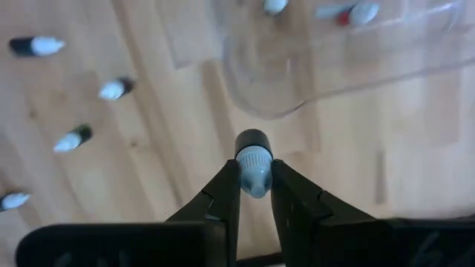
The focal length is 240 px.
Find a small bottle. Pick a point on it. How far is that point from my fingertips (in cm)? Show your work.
Where the fingertips would meet: at (259, 173), depth: about 10.9 cm
Small bottle: at (35, 45), depth: about 23.9 cm
Forward = object depth - fingertip depth = 23.9 - 10.9 = 13.0 cm
Right of the fingertips: about -21.2 cm
Down from the fingertips: about -10.6 cm
Distance = sqrt(forward^2 + right^2 + down^2) = sqrt(13.0^2 + (-21.2)^2 + (-10.6)^2) = 27.0 cm
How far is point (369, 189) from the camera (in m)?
0.314
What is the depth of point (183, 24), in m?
0.249
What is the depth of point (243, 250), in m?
0.346
